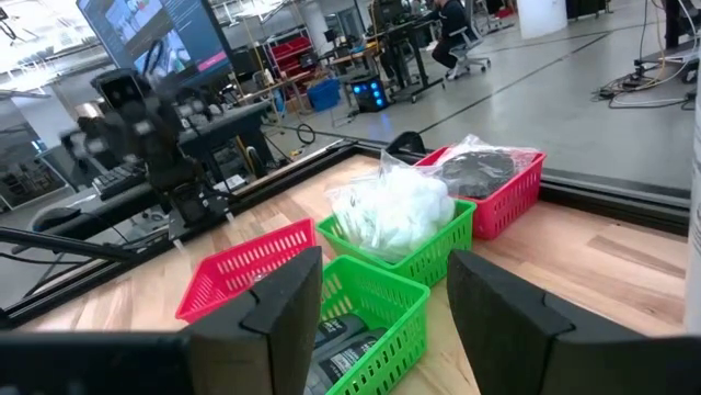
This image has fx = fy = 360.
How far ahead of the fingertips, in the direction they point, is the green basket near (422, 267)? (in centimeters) roughly 18.1 cm
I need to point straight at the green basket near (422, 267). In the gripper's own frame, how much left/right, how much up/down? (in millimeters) right: 53 mm; down: 112 mm
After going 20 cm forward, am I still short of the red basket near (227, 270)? yep
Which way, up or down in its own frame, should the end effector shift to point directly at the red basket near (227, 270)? down
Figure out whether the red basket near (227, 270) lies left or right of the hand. left
